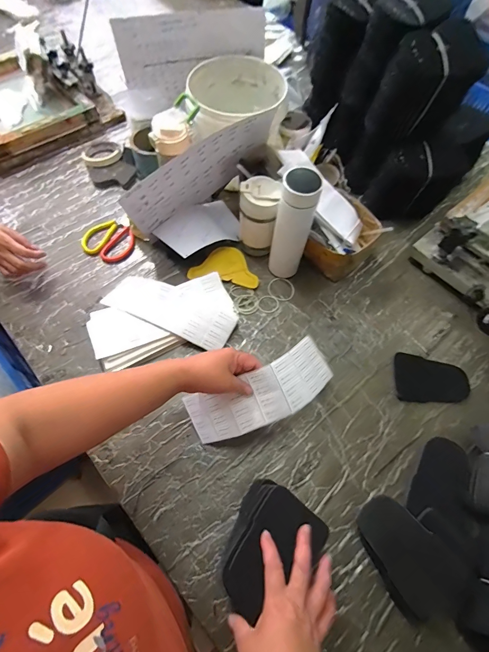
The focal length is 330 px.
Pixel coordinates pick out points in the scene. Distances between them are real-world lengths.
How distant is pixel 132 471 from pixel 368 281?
1.926 feet

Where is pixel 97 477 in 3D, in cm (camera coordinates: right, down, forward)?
(-53.7, 55.5, 119.4)

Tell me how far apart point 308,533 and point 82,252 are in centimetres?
66.7

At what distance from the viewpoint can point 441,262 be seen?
67.0 cm

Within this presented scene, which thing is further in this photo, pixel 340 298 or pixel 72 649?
pixel 340 298

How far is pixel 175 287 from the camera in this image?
64.2 centimetres

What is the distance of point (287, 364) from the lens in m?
0.506

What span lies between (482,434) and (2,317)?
86.9 centimetres

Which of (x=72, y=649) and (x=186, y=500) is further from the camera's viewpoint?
(x=186, y=500)

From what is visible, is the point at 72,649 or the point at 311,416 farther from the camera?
the point at 311,416

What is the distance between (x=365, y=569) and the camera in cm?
47.6

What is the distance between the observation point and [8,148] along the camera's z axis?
0.783 meters

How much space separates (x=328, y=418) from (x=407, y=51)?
0.634 m

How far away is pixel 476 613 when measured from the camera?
1.379 ft

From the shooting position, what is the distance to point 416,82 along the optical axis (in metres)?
0.573

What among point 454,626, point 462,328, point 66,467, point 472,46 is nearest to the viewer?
point 454,626

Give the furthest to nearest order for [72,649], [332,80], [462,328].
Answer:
[332,80] → [462,328] → [72,649]

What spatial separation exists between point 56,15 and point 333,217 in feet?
4.115

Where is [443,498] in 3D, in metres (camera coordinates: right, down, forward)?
(0.314, 0.272, 0.514)

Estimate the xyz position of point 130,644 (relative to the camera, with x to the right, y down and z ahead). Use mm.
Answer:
(-77, 216, 221)

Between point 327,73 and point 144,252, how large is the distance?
1.888ft

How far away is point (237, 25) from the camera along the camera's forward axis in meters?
0.685

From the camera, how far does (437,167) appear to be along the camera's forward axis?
699 millimetres
